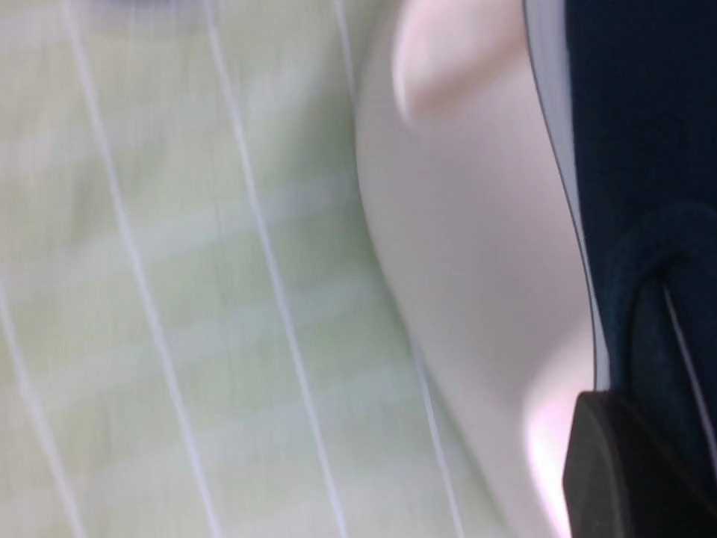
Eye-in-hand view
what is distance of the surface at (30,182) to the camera About 252 mm from the camera.
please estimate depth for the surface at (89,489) I'd say 265 mm.
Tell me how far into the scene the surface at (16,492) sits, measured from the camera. I'd say 258 mm.
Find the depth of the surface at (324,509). Looks like 288 mm.
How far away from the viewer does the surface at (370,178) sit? Maybe 268 mm.
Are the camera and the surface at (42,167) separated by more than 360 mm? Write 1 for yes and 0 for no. 0
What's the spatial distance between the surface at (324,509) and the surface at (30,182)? Around 176 mm, point to point.
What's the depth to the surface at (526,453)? Depth: 252 mm.
